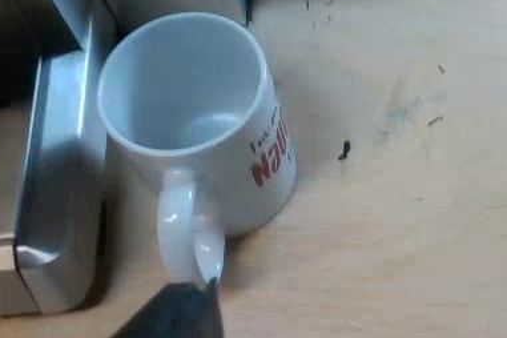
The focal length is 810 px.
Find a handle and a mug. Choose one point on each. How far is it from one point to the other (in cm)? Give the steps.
Handle: pixel (192, 241), depth ≈ 36.7 cm
Mug: pixel (189, 107), depth ≈ 45.4 cm
Gap in the image plane ≈ 6.8 cm
Depth gap = 45.4 − 36.7 = 8.7 cm
Distance = √(gap in the image plane² + depth gap²) = √(6.8² + 8.7²) = 11.0 cm
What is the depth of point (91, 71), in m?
0.449
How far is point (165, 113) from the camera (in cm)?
44.2
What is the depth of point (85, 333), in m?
0.425
